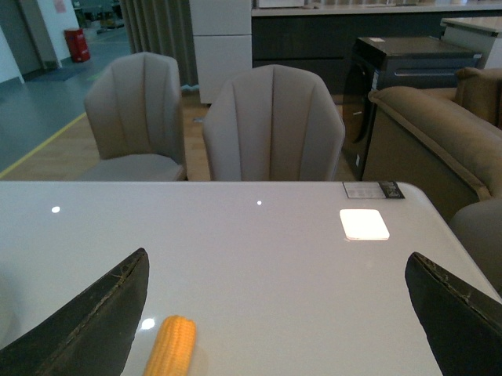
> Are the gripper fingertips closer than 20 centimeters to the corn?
no
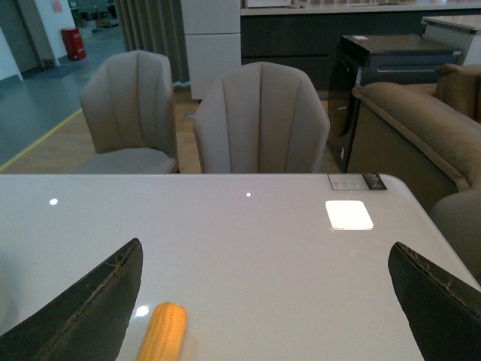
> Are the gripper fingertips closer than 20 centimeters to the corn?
no
